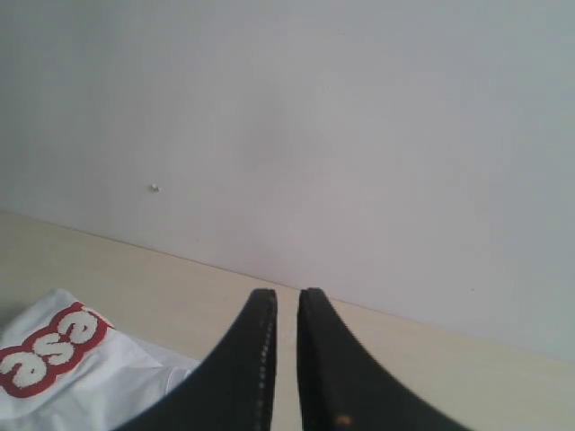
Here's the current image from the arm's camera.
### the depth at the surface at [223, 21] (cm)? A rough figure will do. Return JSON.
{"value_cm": 63}

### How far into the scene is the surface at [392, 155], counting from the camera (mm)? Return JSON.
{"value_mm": 620}

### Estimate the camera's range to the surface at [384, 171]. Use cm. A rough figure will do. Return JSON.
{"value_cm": 63}

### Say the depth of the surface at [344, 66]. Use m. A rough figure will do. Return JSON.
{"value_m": 0.60}

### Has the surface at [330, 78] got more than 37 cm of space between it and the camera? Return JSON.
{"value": true}

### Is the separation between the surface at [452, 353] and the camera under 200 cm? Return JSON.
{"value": true}

